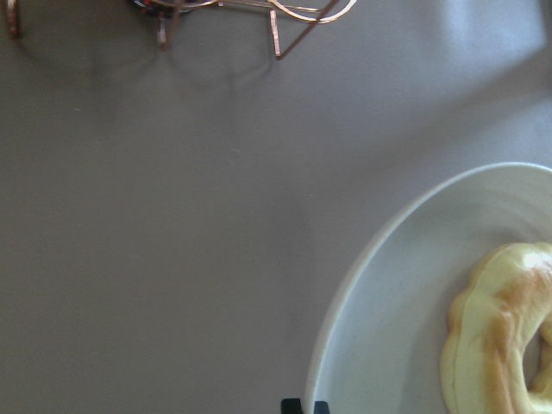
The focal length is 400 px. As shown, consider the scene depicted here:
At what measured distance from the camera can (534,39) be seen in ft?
1.677

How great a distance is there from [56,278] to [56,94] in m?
0.116

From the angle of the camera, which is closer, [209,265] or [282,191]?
[209,265]

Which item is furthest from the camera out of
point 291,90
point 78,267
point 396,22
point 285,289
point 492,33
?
point 492,33

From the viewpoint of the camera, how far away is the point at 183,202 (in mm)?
285

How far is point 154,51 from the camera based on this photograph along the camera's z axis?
28.7 cm

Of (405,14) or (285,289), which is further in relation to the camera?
(405,14)

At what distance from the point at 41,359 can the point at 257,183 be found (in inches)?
7.16

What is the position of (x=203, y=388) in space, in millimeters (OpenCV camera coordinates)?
(-50, 124, 278)

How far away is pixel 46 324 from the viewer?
239 mm

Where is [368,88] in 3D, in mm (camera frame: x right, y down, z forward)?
(87, -115, 380)

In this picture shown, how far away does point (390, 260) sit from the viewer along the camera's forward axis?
7.63 inches

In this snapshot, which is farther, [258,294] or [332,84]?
[332,84]

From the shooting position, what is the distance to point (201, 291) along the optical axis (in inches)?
11.22

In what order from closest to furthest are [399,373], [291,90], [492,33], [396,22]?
[399,373]
[291,90]
[396,22]
[492,33]

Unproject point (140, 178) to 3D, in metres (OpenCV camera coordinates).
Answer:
(-0.093, -0.021, 0.274)

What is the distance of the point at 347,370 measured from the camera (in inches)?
7.18

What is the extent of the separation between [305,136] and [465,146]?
197mm

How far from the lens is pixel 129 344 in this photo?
0.259m

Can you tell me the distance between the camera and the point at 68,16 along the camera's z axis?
0.867ft

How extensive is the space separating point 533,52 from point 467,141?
191 millimetres

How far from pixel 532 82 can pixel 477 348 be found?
16.68 inches

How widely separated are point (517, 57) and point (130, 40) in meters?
0.454
